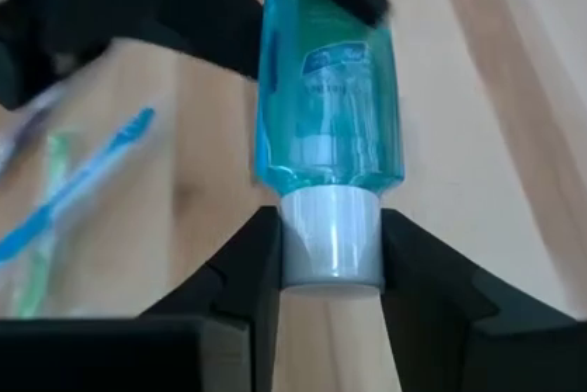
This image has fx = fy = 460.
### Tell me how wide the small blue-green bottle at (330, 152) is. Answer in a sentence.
A grasp on the small blue-green bottle at (330, 152) requires a jaw opening of about 3.3 cm.

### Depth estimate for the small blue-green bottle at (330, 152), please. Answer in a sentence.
Along the camera's viewing axis, the small blue-green bottle at (330, 152) is 9.7 cm out.

